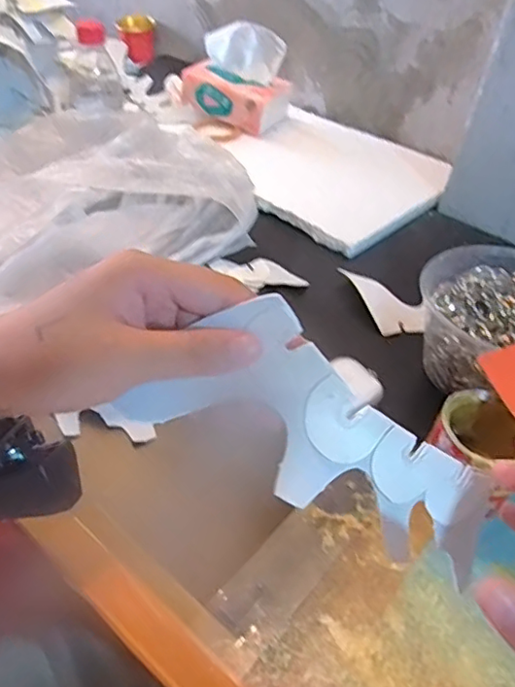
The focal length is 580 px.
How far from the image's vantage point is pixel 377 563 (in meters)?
0.395

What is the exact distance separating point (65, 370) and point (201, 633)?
0.695 feet

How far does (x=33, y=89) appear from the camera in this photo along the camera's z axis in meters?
0.720

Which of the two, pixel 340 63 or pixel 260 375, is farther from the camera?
pixel 340 63

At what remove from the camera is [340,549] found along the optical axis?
401 mm

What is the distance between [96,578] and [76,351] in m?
0.202

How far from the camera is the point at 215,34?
80.8 cm

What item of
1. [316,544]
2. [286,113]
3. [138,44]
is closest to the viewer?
[316,544]

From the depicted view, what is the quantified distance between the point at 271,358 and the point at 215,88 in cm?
68.0

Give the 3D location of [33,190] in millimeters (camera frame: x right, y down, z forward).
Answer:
(-223, -152, 564)

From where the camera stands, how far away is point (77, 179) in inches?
22.99

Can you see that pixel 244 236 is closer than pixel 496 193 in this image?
Yes

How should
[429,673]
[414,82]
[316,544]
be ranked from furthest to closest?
[414,82] → [316,544] → [429,673]

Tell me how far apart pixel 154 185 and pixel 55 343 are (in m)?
0.405

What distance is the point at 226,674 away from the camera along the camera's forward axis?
33.5 centimetres

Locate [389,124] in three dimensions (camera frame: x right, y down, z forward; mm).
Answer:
(191, -319, 852)

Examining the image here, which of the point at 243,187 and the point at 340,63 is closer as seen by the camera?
the point at 243,187

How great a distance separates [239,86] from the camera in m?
0.810

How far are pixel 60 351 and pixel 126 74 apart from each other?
0.785 metres

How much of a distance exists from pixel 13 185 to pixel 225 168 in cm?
21.9

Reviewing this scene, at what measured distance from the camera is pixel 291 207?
696 mm

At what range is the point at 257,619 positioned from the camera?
1.180 ft

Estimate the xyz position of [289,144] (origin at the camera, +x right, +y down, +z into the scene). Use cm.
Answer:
(4.4, -28.3, 82.2)
